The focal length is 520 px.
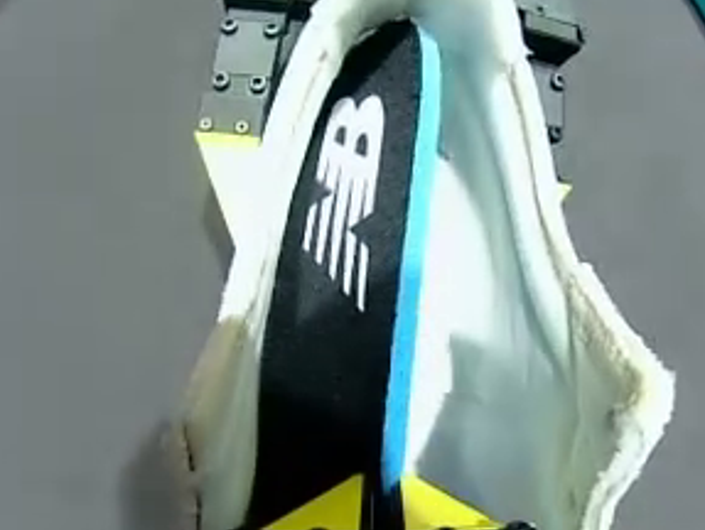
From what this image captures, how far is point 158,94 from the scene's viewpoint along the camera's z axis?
8.77 inches

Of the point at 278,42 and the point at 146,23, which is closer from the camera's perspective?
the point at 278,42

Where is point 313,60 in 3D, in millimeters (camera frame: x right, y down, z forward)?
(-9, -47, 114)

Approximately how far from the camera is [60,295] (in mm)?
184

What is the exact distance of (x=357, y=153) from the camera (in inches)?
4.74

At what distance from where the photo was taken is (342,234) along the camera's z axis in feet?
0.389

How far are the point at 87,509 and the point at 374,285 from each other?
0.137 m

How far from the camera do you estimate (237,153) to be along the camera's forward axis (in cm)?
14.8

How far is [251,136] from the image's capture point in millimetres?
149

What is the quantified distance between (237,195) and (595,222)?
160mm

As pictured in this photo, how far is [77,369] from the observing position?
174 mm

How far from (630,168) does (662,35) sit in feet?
0.450

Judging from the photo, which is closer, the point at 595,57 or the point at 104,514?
the point at 104,514

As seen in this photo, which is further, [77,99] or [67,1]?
[67,1]

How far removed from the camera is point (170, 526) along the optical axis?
0.157 metres

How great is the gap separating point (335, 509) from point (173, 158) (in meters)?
0.166

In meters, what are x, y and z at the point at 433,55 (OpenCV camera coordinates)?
(0.019, -0.050, 0.116)
